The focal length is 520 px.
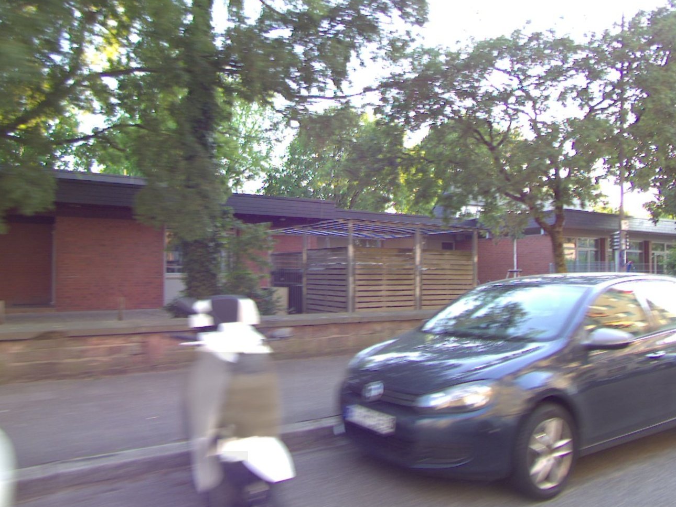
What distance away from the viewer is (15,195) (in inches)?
289

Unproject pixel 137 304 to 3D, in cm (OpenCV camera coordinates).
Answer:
(-657, 160, 1631)

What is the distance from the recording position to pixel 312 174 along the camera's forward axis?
137 feet

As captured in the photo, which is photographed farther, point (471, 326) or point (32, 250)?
point (32, 250)

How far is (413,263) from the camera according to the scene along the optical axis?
1255 cm

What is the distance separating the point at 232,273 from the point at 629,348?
8869 millimetres

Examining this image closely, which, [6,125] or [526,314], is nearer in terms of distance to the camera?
[526,314]

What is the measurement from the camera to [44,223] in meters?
17.5

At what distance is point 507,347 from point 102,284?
1491 centimetres

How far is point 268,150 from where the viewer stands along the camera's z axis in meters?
13.0

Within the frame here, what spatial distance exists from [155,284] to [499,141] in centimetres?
1168

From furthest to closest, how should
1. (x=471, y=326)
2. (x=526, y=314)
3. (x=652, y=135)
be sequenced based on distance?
(x=652, y=135) → (x=526, y=314) → (x=471, y=326)

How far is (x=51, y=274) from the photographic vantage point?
56.3ft

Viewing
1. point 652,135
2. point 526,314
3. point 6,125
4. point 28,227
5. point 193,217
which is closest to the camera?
point 526,314

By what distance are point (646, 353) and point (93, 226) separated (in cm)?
1537

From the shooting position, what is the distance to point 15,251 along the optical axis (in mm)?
16975

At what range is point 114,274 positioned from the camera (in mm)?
16068

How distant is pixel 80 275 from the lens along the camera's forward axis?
15511 millimetres

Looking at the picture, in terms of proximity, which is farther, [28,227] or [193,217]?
[28,227]

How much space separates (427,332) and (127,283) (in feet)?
46.3

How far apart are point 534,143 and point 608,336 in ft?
22.9

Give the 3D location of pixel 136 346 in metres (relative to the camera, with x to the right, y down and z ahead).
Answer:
(-2.57, 1.13, 6.34)

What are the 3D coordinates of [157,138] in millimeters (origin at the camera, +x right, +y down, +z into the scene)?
(-2967, -1821, 8235)
